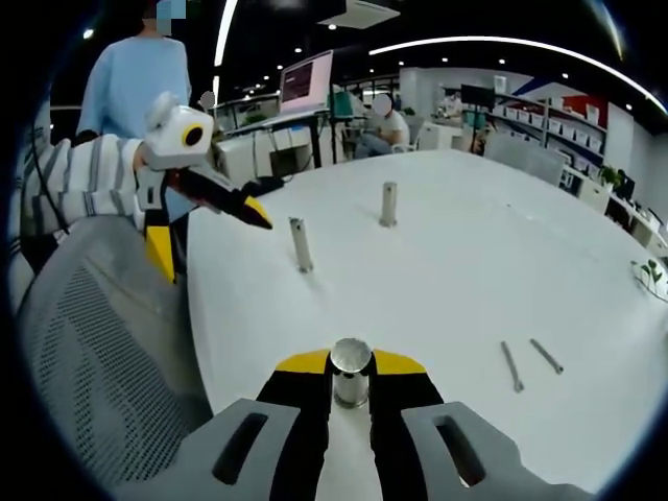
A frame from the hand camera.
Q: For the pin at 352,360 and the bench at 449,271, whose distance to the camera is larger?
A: the bench
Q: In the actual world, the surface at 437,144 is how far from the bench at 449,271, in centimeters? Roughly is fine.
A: 329 cm
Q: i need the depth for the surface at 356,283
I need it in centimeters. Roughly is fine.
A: 23 cm
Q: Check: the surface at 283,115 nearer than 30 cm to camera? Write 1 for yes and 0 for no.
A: 0
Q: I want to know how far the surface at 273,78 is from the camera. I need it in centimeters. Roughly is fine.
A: 396 cm
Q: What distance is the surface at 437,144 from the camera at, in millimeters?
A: 2795 mm
